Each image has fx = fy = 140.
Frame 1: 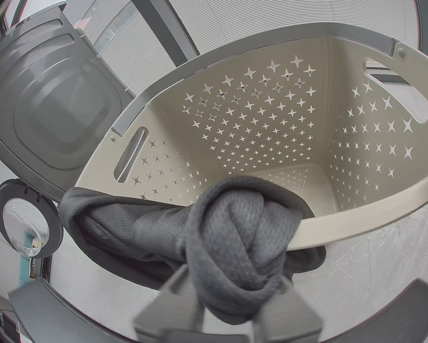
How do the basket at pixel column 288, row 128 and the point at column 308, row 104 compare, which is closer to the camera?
point at column 308, row 104
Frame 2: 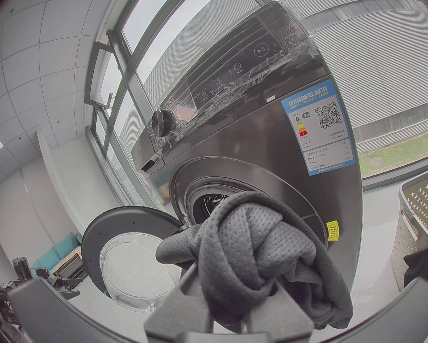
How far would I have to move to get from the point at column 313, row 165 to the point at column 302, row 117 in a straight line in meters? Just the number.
0.065
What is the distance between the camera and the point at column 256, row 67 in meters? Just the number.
0.134
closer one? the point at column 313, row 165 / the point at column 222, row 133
point at column 313, row 165
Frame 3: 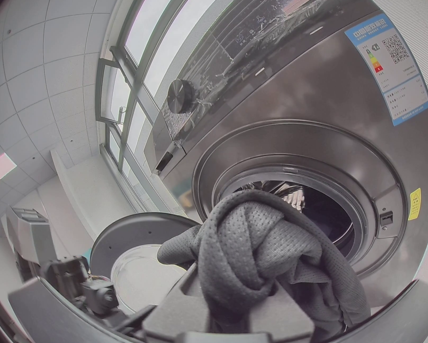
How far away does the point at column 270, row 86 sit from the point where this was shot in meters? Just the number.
0.133
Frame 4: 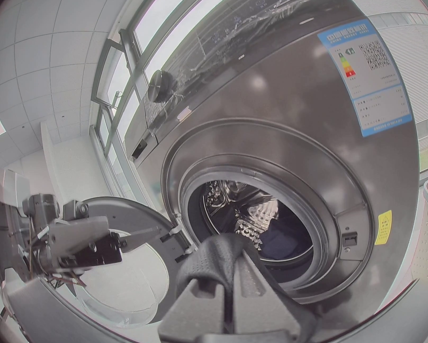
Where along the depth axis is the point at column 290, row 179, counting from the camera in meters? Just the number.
0.155
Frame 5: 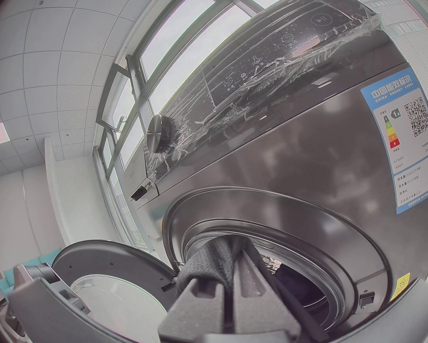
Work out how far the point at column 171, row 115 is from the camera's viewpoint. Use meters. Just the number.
0.183
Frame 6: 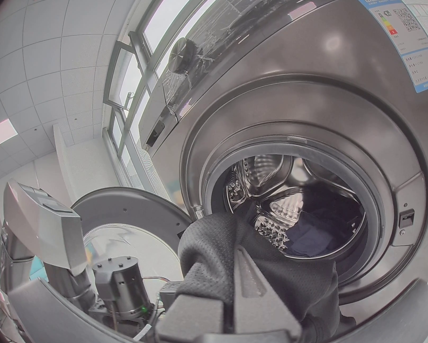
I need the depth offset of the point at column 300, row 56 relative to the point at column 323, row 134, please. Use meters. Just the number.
-0.023
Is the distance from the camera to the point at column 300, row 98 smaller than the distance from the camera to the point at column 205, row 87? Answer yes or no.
Yes
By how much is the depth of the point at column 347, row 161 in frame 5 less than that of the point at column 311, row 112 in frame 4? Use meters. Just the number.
0.032
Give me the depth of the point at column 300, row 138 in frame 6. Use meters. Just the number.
0.129
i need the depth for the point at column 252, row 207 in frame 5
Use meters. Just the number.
0.146
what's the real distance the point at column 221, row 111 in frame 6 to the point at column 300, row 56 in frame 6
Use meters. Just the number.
0.119
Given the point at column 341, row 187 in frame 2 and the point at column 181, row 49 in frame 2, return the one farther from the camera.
point at column 181, row 49 in frame 2
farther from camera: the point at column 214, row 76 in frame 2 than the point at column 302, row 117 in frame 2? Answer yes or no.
Yes
